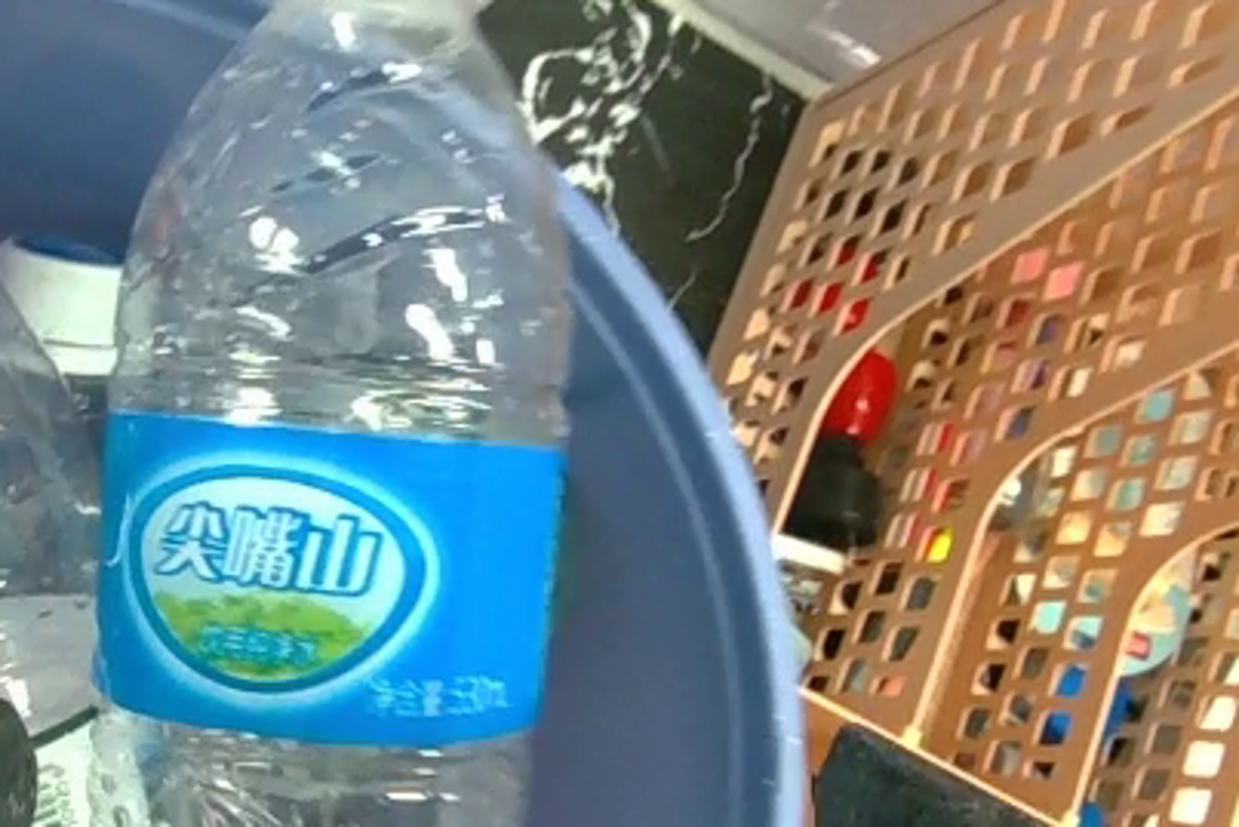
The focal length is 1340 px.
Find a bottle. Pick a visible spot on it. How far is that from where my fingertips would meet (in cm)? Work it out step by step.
Where the fingertips would meet: at (416, 737), depth ≈ 14.9 cm
Bottle: at (336, 431), depth ≈ 16.7 cm
Ahead = object depth - fingertip depth = 16.7 - 14.9 = 1.8 cm
Right of the fingertips ≈ -1.0 cm
Down from the fingertips ≈ -3.6 cm
Total distance = √(ahead² + right² + down²) = √(1.8² + (-1.0)² + (-3.6)²) = 4.1 cm
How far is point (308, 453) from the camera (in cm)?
16.8
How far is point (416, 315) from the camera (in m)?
0.168
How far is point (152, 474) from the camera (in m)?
0.174
